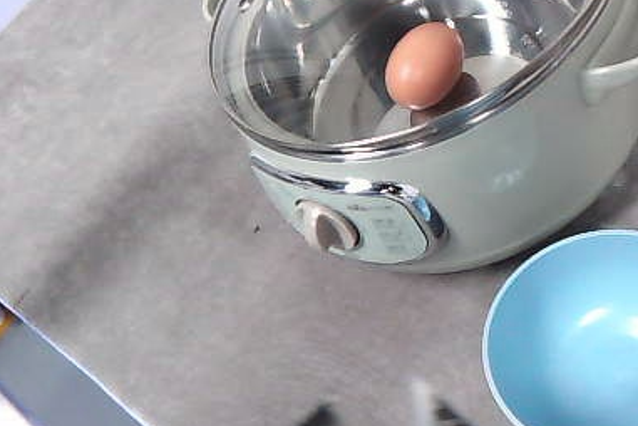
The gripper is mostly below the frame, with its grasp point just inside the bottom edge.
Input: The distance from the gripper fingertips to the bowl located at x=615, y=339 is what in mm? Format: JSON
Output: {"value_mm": 297}
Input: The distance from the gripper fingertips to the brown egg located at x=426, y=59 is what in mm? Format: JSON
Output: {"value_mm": 354}
